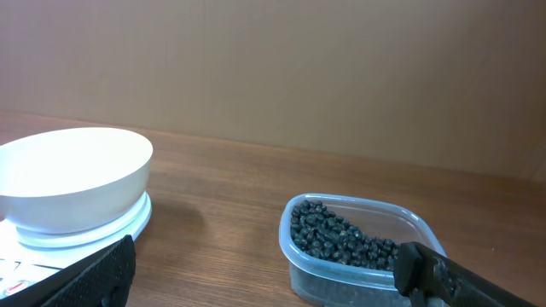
the white bowl near (74, 170) fingertip range: 37.8 centimeters.
left/right shift for the white scale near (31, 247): Left by 24.7 centimeters.
the white scale along-axis offset from the fingertips: 14.2 centimeters.
